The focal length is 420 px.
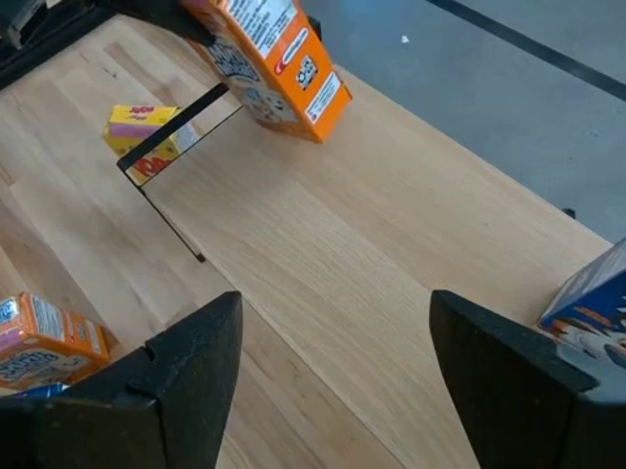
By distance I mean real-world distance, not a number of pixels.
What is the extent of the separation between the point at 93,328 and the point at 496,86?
5.530 ft

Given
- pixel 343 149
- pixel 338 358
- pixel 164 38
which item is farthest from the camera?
pixel 164 38

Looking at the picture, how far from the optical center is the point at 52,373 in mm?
376

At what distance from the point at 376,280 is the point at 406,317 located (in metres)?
0.031

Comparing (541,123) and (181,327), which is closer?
(181,327)

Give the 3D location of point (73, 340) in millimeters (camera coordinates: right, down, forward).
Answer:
(-212, 94, 367)

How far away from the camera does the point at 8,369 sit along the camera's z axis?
13.26 inches

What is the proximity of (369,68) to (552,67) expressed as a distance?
708mm

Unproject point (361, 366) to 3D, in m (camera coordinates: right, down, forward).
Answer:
(0.030, 0.082, 0.262)

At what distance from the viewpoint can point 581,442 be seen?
57mm

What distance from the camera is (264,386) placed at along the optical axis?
402mm

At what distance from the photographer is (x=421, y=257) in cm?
29.0

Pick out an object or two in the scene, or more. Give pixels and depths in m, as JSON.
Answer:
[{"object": "shelf", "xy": [372, 262], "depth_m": 0.291}]

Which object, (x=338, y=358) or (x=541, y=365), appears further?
(x=338, y=358)

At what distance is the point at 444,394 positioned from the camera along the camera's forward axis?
0.251 m

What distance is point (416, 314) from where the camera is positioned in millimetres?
274

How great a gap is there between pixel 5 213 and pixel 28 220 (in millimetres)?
36

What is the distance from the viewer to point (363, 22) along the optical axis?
188.3 cm
